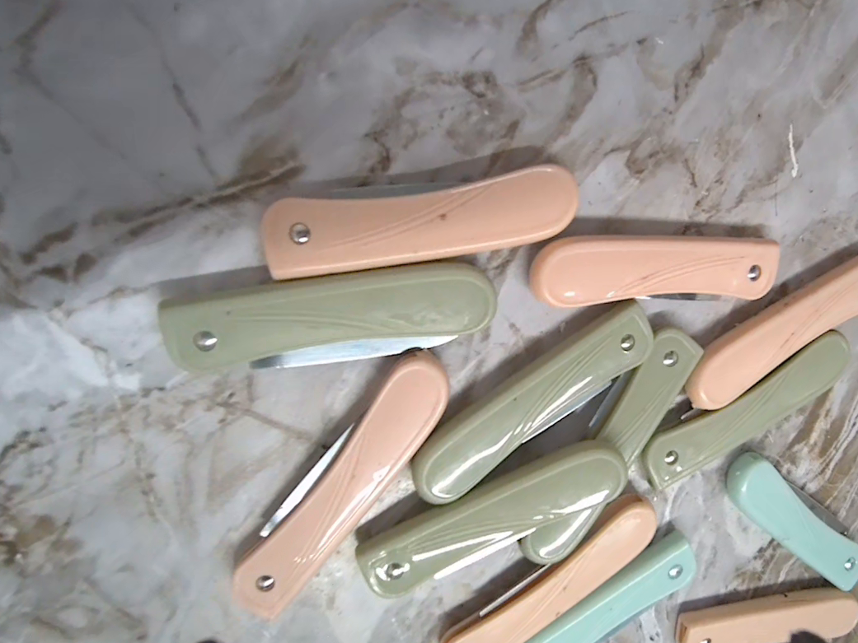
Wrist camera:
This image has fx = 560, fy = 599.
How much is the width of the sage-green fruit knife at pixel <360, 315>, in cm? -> 2.5 centimeters.
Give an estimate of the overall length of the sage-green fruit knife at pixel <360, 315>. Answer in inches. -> 3.8 inches.
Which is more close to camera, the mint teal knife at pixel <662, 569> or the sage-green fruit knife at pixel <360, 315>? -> The sage-green fruit knife.
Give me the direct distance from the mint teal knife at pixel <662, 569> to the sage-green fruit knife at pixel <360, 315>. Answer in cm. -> 15.4 centimeters.
